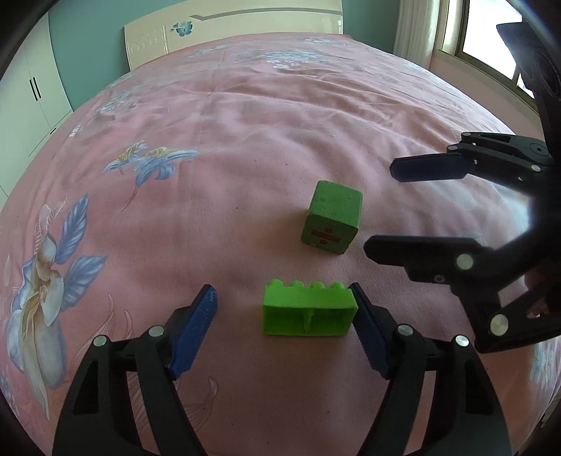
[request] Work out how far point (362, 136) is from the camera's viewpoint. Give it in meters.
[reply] approximately 0.19 meters
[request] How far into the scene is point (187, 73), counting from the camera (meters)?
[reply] approximately 0.45 meters
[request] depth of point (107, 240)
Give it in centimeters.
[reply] approximately 13 centimeters
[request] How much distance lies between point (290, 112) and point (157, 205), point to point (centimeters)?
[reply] approximately 18 centimeters
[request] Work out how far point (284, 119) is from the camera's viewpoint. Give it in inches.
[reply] approximately 8 inches
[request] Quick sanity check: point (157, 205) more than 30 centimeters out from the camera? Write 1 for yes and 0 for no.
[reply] 0
